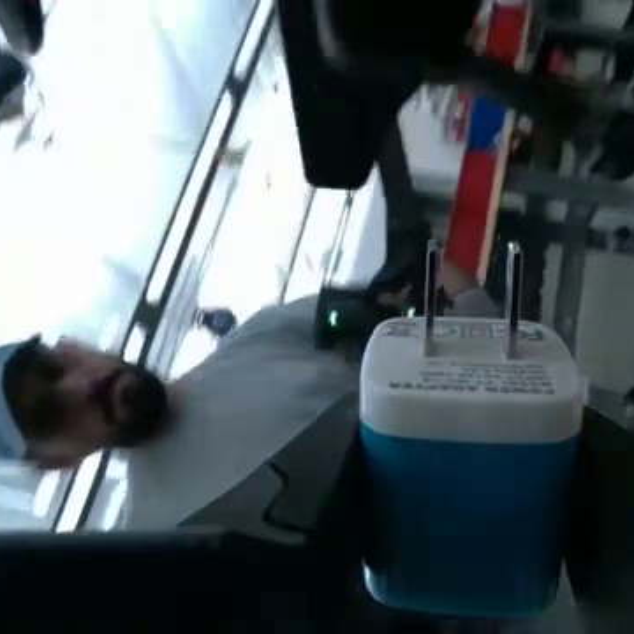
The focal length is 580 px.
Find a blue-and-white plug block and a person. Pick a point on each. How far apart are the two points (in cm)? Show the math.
Blue-and-white plug block: pixel (467, 439), depth ≈ 7.8 cm
Person: pixel (51, 404), depth ≈ 67.8 cm
Gap across the image ≈ 43.3 cm
Depth gap = 67.8 − 7.8 = 60.0 cm
Distance = √(gap across the image² + depth gap²) = √(43.3² + 60.0²) = 74.0 cm
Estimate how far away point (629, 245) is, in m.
3.30
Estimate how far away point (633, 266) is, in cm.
316.3
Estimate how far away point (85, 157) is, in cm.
276.2
